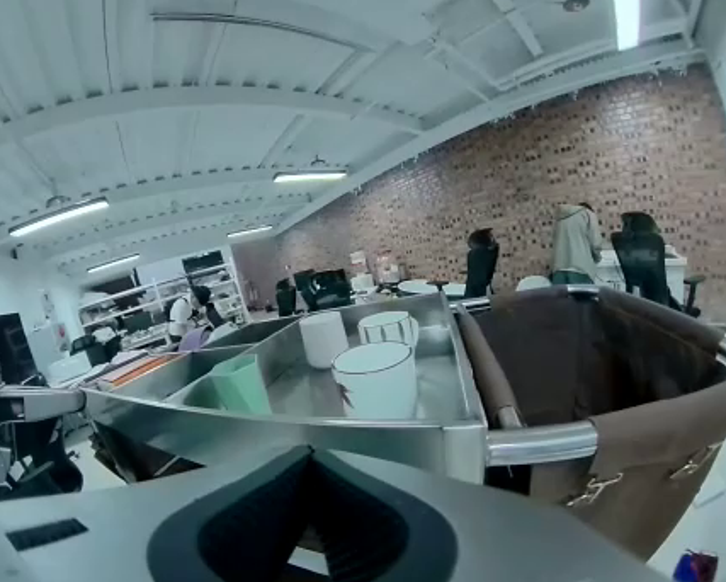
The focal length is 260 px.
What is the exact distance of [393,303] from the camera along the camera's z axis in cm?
59.0

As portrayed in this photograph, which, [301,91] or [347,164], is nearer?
[301,91]

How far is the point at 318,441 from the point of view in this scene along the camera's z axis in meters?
0.16

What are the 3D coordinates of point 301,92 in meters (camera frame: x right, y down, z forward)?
(-0.517, -1.960, 2.184)

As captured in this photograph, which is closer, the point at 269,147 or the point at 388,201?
the point at 269,147

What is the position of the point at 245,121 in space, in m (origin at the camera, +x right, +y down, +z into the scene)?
(-1.169, -1.858, 2.349)

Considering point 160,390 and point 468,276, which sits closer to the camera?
point 160,390

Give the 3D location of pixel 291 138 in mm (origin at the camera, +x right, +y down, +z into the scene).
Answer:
(-828, -1940, 2954)

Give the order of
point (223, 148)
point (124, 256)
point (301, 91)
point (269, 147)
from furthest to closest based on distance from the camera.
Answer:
point (124, 256)
point (269, 147)
point (223, 148)
point (301, 91)

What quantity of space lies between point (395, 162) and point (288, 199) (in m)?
2.37

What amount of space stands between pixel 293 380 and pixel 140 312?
18.914 ft

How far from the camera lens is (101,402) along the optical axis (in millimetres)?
294

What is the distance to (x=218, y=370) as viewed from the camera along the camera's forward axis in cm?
29.3

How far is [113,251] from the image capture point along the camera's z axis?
364.0 centimetres

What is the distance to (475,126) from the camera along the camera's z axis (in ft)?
9.58

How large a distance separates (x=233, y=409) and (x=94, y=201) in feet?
10.13

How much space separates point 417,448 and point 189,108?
8.293 ft

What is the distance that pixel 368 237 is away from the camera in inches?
184.23

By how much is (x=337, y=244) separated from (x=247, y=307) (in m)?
2.34

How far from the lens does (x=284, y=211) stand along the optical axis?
17.379 ft

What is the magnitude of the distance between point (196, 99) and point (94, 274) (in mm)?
4735

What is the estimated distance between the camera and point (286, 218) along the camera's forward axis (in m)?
5.41

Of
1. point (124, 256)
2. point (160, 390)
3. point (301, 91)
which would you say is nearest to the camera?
point (160, 390)
